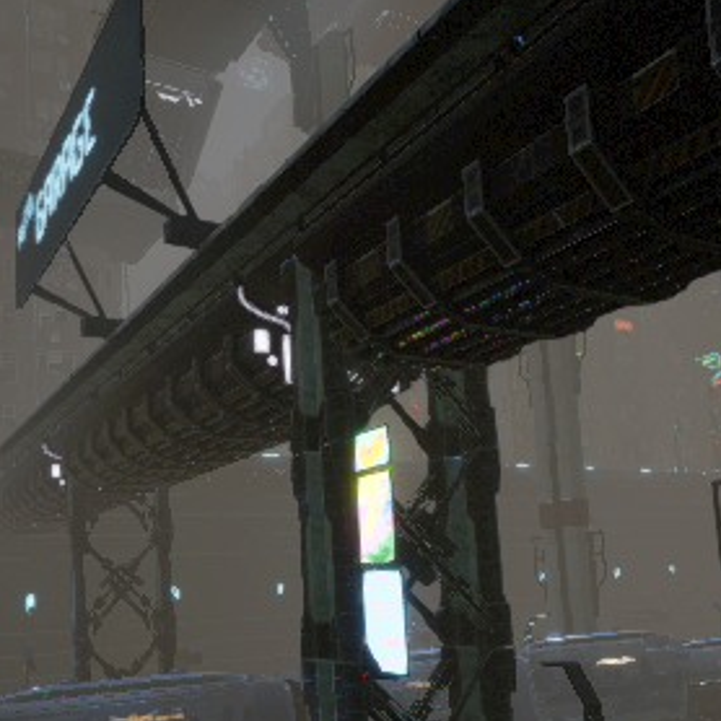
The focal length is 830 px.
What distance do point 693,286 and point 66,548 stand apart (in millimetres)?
66666

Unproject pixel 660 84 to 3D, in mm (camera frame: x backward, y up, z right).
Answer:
(-7294, 2079, 2312)

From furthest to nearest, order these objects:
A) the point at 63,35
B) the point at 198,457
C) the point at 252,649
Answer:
the point at 63,35
the point at 252,649
the point at 198,457

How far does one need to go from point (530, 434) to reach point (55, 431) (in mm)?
48253

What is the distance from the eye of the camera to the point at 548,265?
9.00m

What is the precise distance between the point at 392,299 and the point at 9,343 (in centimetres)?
4149

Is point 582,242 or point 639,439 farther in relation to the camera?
point 639,439

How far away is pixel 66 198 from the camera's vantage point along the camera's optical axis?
44.7ft

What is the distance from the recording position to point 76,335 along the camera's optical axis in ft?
156

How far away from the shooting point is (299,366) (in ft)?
40.7

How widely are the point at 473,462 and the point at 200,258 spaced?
5141 millimetres

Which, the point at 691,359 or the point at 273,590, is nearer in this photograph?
the point at 273,590

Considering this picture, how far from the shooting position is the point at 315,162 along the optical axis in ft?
34.2

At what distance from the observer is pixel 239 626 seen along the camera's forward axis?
37812 millimetres

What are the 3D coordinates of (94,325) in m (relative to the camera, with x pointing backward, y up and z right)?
(-15.69, 0.59, -5.08)

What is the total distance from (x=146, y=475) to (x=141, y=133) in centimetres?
2141

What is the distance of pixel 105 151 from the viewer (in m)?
11.9

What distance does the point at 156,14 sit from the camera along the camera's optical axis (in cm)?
3392

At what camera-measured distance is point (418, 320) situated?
1058 centimetres

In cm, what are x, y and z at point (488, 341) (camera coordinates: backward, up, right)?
(-1140, 16, 165)

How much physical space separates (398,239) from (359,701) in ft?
19.1

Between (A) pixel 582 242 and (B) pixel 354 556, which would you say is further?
(B) pixel 354 556

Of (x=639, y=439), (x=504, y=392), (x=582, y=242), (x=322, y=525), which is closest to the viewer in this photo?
(x=582, y=242)
